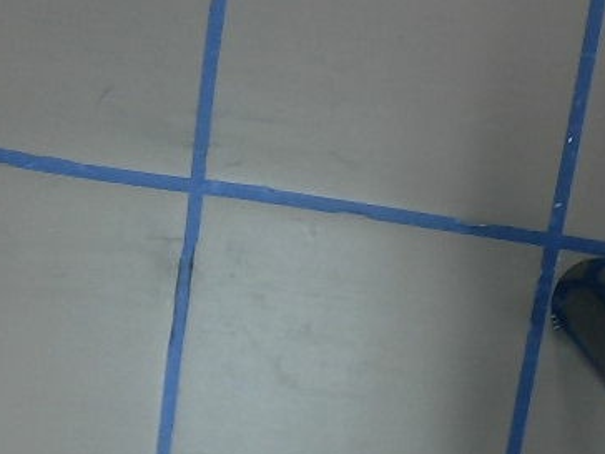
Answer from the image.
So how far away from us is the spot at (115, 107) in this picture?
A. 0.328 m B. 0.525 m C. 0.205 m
B
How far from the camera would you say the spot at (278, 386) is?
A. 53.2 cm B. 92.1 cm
A
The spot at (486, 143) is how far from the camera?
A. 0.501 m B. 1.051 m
A
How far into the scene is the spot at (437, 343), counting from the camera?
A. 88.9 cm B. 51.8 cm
B
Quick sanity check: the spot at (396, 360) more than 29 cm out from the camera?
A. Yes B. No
A
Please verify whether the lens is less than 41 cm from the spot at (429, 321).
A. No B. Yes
A
